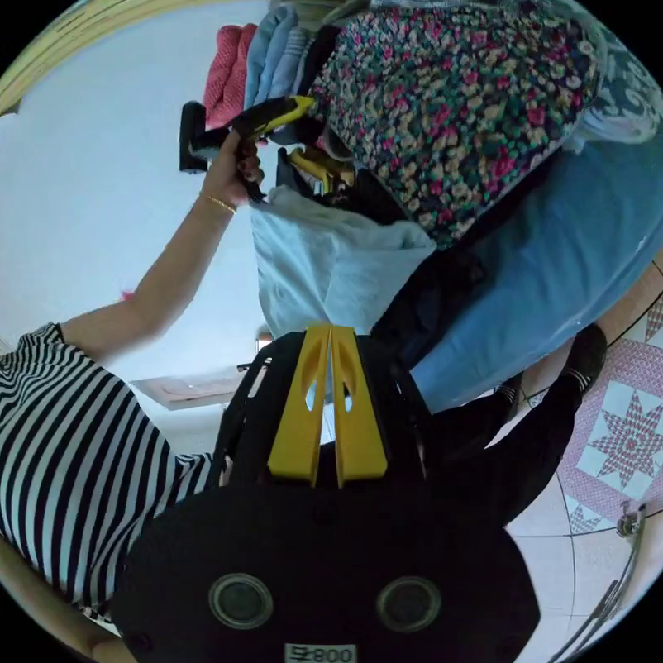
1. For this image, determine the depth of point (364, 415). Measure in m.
~0.074 m
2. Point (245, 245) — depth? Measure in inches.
~38.5 in
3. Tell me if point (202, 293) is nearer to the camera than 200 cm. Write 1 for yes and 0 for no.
1
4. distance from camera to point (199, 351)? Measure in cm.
~154.4 cm
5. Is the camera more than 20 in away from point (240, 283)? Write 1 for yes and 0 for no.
1
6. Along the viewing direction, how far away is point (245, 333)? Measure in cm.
~152.6 cm
